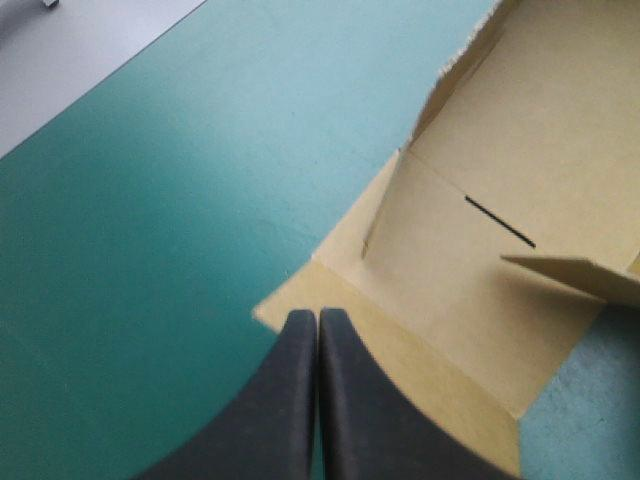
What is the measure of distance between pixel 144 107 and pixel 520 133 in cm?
34.2

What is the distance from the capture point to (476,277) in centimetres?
35.2

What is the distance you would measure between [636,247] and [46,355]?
460mm

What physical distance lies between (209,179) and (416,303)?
0.692 ft

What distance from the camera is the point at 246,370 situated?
0.378m

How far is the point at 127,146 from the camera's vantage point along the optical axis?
0.474 meters

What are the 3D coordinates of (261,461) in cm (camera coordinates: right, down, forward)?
(-0.7, 3.0, 6.1)

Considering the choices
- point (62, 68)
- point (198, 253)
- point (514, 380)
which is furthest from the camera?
point (62, 68)

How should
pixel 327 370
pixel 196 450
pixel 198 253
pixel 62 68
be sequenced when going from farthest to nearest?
1. pixel 62 68
2. pixel 198 253
3. pixel 327 370
4. pixel 196 450

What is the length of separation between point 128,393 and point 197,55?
1.037 feet

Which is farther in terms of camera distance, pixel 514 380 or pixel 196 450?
pixel 514 380

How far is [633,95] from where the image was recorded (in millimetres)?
353

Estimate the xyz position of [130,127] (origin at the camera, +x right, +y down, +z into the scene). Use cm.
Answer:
(-17.9, -8.5, 48.0)

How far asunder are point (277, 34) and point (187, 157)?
0.147m

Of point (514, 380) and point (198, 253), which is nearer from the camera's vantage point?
point (514, 380)

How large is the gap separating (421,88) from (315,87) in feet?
0.308

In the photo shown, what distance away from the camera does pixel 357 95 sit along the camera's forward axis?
0.434 meters

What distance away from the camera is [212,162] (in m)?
0.446

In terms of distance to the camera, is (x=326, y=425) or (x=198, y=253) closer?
(x=326, y=425)

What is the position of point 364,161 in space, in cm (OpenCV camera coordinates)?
(4.1, -4.5, 41.2)

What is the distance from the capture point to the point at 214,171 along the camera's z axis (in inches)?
17.40

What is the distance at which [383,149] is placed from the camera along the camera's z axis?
41.1 cm

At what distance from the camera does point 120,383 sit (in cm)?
39.7
